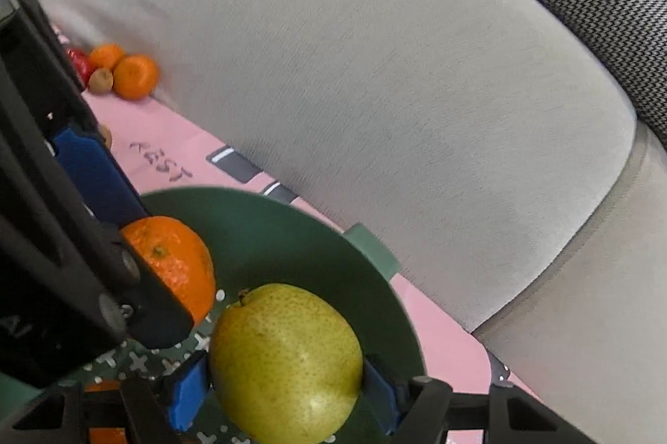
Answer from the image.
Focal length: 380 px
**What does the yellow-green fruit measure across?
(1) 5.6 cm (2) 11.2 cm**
(1) 5.6 cm

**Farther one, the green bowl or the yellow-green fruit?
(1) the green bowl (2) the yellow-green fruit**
(1) the green bowl

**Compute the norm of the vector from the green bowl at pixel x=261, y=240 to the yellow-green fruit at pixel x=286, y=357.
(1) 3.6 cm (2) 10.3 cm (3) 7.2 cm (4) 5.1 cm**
(2) 10.3 cm

